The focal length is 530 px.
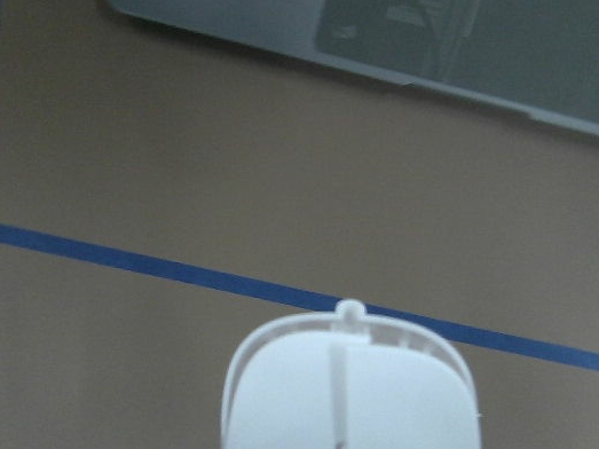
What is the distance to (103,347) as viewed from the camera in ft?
0.93

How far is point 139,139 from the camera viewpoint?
23.9 centimetres

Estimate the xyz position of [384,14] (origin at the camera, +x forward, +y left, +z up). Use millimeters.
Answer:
(213, -34, 85)

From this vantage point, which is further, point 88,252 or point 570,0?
point 88,252

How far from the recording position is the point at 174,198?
250 millimetres

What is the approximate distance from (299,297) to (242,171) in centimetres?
7.2

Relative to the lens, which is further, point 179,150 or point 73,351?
point 73,351

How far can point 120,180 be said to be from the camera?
24.7 cm

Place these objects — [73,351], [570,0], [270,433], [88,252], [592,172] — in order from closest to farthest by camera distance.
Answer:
[270,433] → [570,0] → [592,172] → [88,252] → [73,351]

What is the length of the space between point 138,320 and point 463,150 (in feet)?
0.60

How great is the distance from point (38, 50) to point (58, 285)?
115 mm

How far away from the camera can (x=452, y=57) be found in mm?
219

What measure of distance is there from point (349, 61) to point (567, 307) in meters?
0.17

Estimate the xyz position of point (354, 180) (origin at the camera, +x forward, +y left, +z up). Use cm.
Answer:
(24.4, -2.5, 2.0)

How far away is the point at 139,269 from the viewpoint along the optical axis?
26.5 centimetres

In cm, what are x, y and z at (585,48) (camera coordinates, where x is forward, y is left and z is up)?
(21.6, -11.6, 7.2)

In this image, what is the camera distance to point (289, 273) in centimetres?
26.5

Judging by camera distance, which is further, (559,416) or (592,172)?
(559,416)

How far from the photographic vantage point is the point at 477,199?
0.25 m

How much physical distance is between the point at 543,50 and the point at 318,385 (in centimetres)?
16.3

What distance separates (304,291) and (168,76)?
12.1cm

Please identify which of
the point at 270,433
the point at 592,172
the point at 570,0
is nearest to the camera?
the point at 270,433

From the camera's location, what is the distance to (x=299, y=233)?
0.26 m
